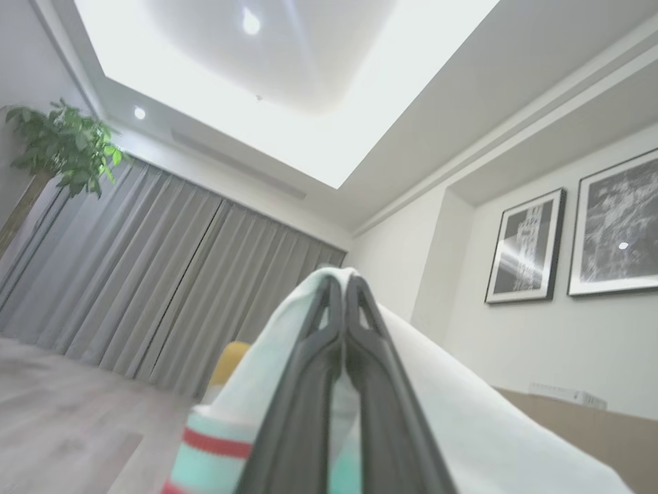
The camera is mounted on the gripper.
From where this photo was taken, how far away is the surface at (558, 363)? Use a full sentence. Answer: Seen from the camera, the surface at (558, 363) lies at a depth of 128 cm.
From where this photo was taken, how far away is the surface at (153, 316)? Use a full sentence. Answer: Seen from the camera, the surface at (153, 316) lies at a depth of 329 cm.
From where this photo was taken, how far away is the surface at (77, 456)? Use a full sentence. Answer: Seen from the camera, the surface at (77, 456) lies at a depth of 143 cm.
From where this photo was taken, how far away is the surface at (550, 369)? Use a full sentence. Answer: Seen from the camera, the surface at (550, 369) lies at a depth of 131 cm.
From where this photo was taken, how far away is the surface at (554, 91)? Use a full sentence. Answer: Seen from the camera, the surface at (554, 91) lies at a depth of 163 cm.
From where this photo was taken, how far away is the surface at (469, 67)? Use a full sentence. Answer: Seen from the camera, the surface at (469, 67) lies at a depth of 177 cm.
